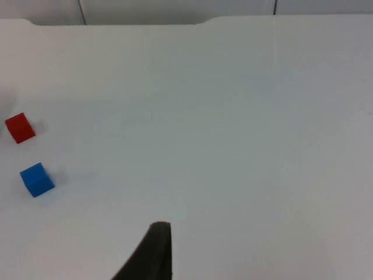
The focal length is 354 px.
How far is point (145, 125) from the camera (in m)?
0.542
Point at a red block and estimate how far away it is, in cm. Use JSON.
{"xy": [20, 128], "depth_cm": 52.1}
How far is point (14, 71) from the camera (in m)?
0.652
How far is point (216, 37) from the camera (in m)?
0.683
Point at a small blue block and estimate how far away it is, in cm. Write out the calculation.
Location: (37, 179)
Opposite edges: (30, 167), (43, 192)
Apparent size = √((43 - 30)² + (192 - 167)²) = 28 px
Physical size ≈ 3.7 cm
Distance = focal length × physical size / apparent size = 354 × 3.7 / 28 = 46.8 cm
